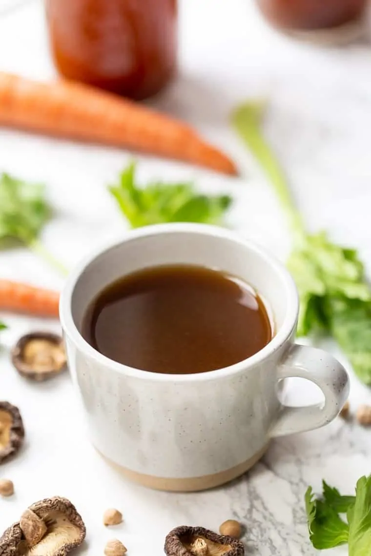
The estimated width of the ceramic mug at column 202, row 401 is 10 cm.
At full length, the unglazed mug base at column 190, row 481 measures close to 6 cm.
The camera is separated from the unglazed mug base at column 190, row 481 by 49 cm.
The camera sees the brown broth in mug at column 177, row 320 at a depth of 51 cm.
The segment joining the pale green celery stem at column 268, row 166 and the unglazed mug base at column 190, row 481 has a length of 24 cm.
